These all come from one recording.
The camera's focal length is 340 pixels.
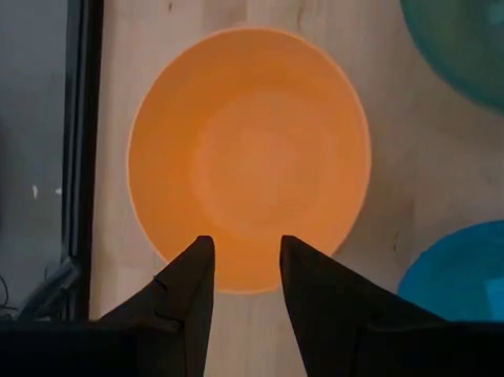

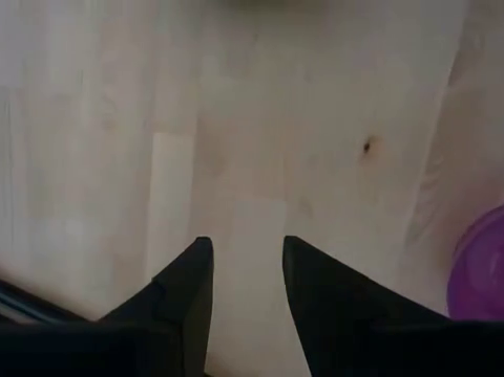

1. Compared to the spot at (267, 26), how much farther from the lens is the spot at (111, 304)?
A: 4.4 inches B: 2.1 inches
A
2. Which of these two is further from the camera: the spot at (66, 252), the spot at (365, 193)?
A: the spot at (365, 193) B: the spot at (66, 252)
B
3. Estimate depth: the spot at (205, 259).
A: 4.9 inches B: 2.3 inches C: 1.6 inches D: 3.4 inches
D
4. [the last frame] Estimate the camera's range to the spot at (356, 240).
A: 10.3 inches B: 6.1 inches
A
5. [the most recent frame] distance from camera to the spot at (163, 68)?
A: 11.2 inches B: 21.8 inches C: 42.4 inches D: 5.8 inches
A
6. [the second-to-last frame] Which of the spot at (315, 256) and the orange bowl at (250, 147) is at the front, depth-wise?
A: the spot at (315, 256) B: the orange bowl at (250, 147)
A
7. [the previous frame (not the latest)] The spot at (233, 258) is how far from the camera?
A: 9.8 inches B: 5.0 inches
A
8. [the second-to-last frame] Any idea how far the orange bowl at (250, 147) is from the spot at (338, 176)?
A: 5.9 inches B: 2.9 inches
B
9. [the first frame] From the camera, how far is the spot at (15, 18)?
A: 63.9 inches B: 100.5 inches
A
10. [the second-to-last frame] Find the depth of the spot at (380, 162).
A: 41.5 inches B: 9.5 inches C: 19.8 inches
B
